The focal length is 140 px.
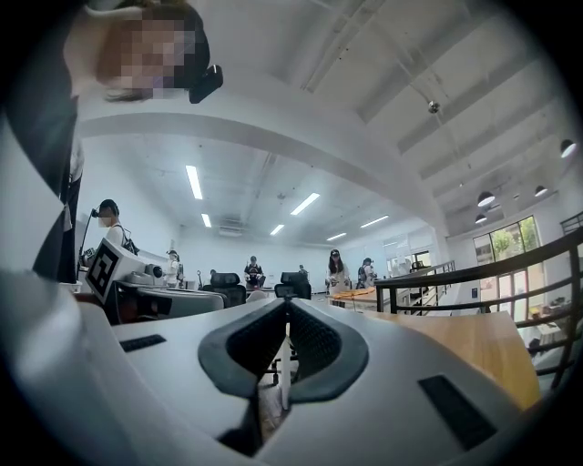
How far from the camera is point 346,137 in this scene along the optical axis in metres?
1.56

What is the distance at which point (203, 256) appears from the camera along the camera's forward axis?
553.1cm

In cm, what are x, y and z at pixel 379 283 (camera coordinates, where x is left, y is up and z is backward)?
(-84.1, -49.8, -112.1)

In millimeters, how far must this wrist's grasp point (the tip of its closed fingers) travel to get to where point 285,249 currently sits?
7157

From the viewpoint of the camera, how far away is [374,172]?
155.6cm

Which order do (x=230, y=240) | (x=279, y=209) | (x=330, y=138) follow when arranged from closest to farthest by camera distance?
(x=330, y=138) < (x=279, y=209) < (x=230, y=240)

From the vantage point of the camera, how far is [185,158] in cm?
256.4

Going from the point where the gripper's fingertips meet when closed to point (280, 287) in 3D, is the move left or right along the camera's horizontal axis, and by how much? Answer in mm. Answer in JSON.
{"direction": "left", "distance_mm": 136}

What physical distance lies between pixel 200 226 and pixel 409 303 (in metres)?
7.59

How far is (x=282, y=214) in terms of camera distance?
18.994 ft

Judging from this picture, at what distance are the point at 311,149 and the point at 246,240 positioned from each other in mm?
6018

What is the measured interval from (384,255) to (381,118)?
213.27 inches

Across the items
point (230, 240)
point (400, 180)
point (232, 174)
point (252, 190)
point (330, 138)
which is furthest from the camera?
point (230, 240)

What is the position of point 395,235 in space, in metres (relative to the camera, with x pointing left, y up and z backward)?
(-4.730, -0.195, -5.289)

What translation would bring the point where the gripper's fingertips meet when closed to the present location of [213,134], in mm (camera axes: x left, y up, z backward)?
(667, 904, -862)

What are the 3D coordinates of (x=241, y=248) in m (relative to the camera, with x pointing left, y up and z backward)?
(2.335, -0.824, -6.376)

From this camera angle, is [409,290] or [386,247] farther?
[386,247]

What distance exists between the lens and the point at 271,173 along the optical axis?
12.161 feet

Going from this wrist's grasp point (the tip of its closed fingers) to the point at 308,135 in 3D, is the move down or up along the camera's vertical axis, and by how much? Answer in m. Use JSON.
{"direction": "up", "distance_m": 0.986}

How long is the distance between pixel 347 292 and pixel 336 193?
347.1cm

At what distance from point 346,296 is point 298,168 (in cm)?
325.2

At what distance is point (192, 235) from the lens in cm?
556.7

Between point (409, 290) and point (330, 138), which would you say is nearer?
point (330, 138)

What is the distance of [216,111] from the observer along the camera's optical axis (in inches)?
33.03

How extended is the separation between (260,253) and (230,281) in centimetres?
512.7

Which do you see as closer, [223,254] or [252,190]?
[252,190]

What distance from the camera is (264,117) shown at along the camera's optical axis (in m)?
1.02
